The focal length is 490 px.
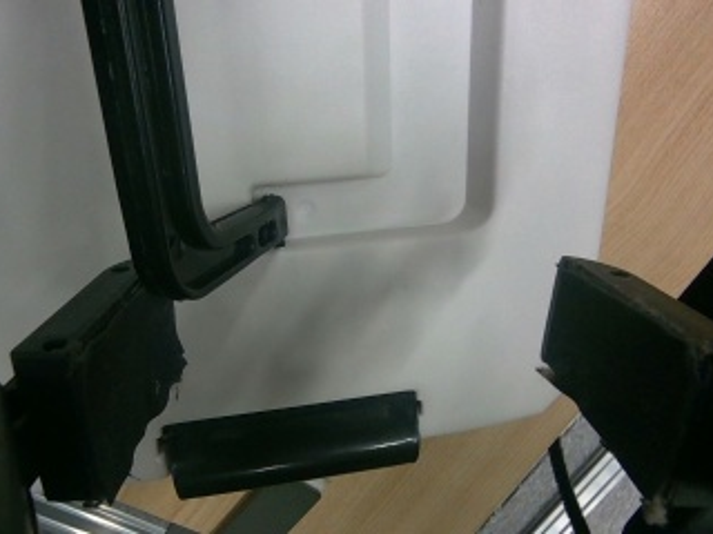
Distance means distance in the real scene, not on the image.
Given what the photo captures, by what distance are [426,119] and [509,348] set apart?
0.070 m

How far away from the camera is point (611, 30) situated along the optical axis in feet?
0.396

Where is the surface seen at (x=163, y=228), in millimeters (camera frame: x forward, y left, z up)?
(75, 31, 6)

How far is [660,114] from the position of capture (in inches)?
6.11

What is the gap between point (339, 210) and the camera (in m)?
0.125

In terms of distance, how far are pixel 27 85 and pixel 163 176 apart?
5.0 centimetres

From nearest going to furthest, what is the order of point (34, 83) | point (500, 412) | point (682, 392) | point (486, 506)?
point (682, 392) < point (34, 83) < point (500, 412) < point (486, 506)

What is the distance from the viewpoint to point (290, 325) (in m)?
0.129

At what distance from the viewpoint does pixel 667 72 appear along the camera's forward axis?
15.2 cm

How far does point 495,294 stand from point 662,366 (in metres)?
0.065

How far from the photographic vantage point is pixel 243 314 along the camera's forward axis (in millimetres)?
125

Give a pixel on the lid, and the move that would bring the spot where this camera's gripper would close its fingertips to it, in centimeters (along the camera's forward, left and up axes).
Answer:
(379, 123), offset (0.6, -0.5, 4.3)

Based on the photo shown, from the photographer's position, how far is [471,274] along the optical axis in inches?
5.33

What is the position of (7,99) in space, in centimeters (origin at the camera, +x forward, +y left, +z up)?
(9.8, 7.6, 3.7)

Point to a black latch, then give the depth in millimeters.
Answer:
[290,443], 134 millimeters

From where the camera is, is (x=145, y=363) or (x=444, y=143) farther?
(x=444, y=143)

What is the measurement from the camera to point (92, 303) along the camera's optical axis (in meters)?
0.072

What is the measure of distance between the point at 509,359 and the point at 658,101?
0.298 ft

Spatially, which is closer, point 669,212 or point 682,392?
point 682,392
